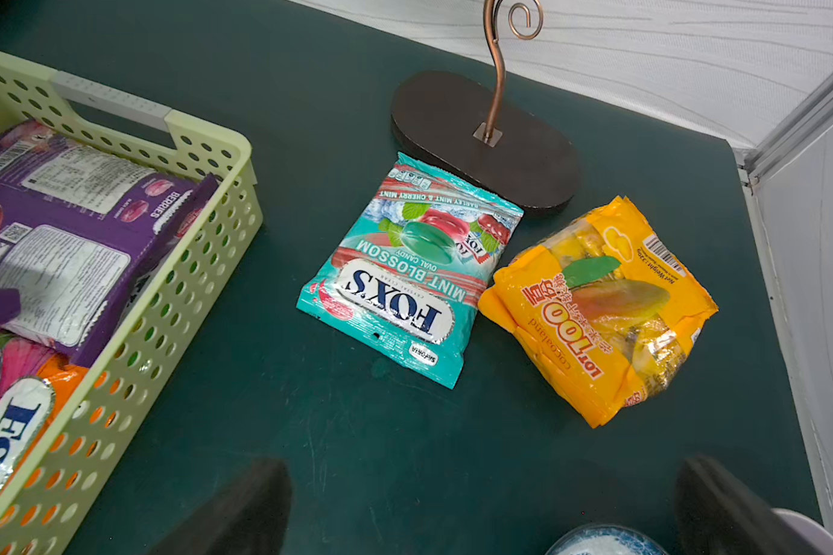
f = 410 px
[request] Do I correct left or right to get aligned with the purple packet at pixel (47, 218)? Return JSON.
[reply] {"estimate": "left"}
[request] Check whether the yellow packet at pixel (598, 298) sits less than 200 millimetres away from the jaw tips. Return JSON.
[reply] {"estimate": false}
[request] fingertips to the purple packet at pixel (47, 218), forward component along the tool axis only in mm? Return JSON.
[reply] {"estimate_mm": 184}
